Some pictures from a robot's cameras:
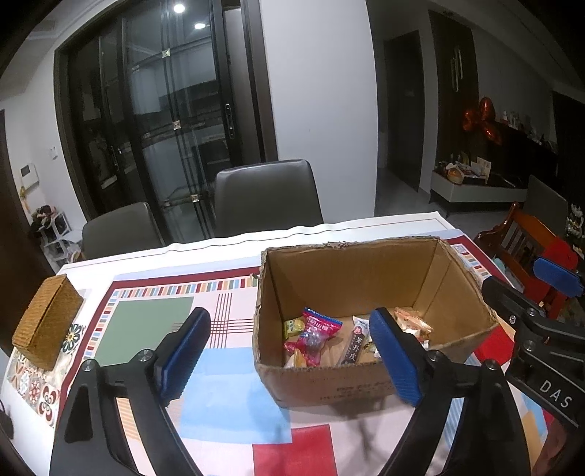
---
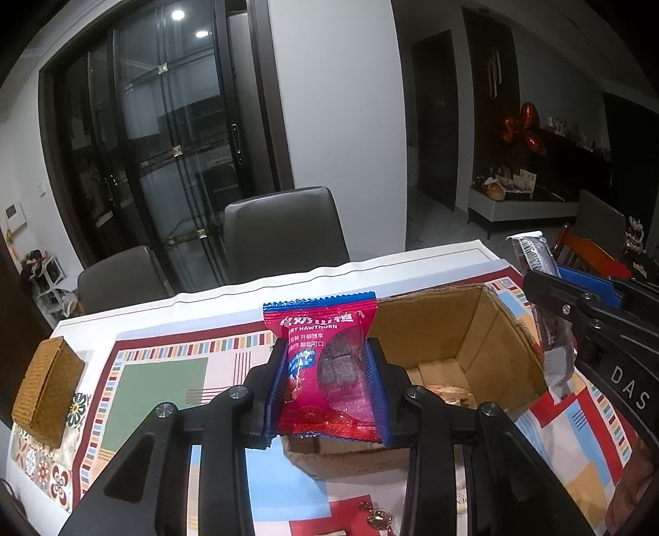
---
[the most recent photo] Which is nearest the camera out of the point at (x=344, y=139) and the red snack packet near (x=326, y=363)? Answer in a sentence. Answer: Looking at the point at (x=344, y=139) and the red snack packet near (x=326, y=363), what sits nearer the lens is the red snack packet near (x=326, y=363).
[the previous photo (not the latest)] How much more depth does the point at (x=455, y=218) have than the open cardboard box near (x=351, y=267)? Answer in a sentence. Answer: The front-to-back separation from the open cardboard box near (x=351, y=267) back to the point at (x=455, y=218) is 63.9 in.
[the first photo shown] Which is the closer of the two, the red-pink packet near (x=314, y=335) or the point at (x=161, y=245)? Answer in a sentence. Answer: Of the red-pink packet near (x=314, y=335) and the point at (x=161, y=245), the one in front from the camera's view is the red-pink packet near (x=314, y=335).
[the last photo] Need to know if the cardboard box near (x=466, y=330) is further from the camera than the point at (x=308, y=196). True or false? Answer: False
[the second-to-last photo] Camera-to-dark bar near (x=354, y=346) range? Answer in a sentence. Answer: The distance from the camera to the dark bar near (x=354, y=346) is 11.1 in.
